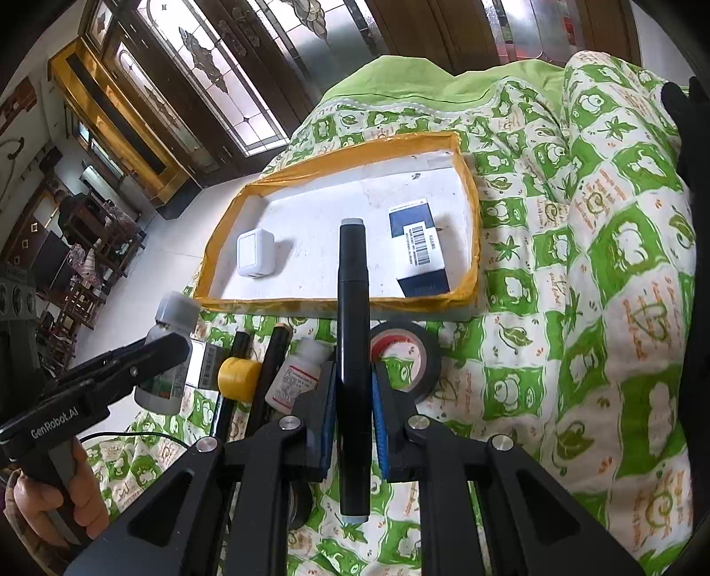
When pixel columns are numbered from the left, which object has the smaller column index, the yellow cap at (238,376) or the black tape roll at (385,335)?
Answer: The yellow cap
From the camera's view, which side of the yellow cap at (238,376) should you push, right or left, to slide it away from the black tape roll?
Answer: Right
